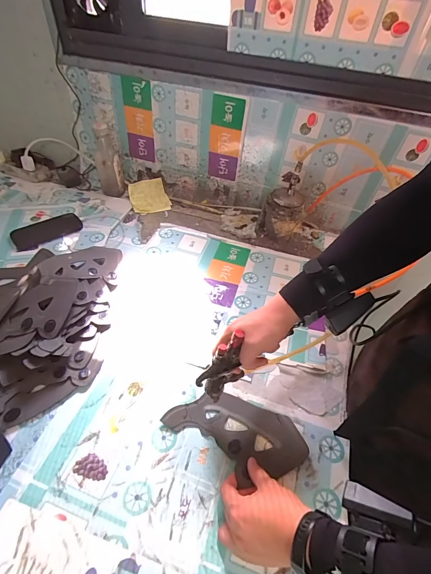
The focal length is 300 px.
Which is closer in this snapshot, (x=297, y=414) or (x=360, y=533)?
(x=360, y=533)

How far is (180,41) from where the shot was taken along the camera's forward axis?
0.720m

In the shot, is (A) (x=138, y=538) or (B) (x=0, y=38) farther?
(B) (x=0, y=38)

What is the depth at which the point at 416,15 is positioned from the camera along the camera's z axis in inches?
22.91

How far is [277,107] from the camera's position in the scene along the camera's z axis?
75.0 centimetres

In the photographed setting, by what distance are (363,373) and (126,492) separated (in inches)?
15.31

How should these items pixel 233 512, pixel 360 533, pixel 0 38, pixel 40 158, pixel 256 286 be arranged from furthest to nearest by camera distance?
pixel 40 158 → pixel 0 38 → pixel 256 286 → pixel 233 512 → pixel 360 533

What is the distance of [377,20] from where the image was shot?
1.974 feet

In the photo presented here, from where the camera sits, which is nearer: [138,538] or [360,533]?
[360,533]

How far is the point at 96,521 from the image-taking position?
0.411 metres

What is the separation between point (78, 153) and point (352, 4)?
33.88 inches

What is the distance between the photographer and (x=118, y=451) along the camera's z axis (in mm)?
471

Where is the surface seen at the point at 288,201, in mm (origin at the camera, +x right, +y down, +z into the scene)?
(190, -223, 780)

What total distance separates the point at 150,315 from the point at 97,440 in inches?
9.97

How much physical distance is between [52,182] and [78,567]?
1022 millimetres

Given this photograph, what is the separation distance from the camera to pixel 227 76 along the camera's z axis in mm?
743

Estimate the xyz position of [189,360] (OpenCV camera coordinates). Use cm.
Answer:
(-4.9, 14.3, 58.9)

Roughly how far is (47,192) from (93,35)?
457 millimetres

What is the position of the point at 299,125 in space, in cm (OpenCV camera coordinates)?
(21.6, -40.9, 76.2)

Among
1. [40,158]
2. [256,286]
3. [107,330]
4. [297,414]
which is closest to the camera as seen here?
[297,414]

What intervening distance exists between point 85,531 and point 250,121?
0.897 meters

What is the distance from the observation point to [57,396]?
0.519 metres

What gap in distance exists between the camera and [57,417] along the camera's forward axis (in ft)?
1.642
